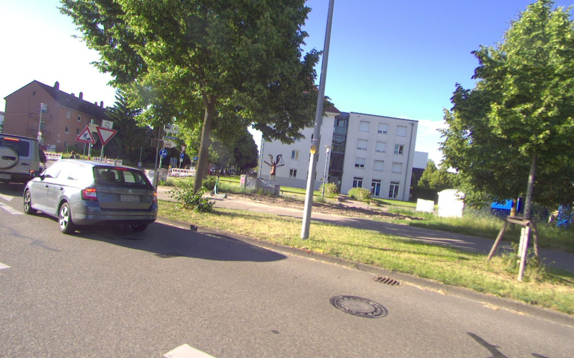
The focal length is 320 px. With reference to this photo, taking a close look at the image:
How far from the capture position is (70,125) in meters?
61.8

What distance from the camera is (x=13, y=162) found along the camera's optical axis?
1106 cm

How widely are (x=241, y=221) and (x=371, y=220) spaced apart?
710cm

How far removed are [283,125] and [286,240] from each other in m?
4.48

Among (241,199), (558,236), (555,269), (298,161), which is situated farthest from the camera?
(298,161)

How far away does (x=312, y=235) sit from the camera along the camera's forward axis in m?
9.10

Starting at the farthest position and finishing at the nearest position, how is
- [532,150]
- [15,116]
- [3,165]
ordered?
[15,116] > [3,165] > [532,150]

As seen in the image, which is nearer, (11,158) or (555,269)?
(555,269)

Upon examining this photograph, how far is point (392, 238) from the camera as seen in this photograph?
33.3 feet

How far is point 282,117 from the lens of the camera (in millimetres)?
10825

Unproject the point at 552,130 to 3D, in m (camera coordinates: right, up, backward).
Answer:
(5.67, 0.99, -6.88)

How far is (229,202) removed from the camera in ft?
54.6

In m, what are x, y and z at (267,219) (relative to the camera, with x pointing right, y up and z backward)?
(-0.68, -1.39, -11.21)

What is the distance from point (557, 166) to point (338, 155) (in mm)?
42694

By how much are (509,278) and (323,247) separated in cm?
380

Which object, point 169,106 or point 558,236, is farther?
point 558,236

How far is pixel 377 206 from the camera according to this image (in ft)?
111

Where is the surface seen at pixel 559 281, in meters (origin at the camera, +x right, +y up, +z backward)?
(5.75, -2.08, -6.69)

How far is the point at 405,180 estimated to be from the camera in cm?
4910

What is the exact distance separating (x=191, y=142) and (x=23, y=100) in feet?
183

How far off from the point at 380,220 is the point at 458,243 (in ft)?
15.5

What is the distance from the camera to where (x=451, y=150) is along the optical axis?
51.1 ft

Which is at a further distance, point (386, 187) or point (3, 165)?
point (386, 187)
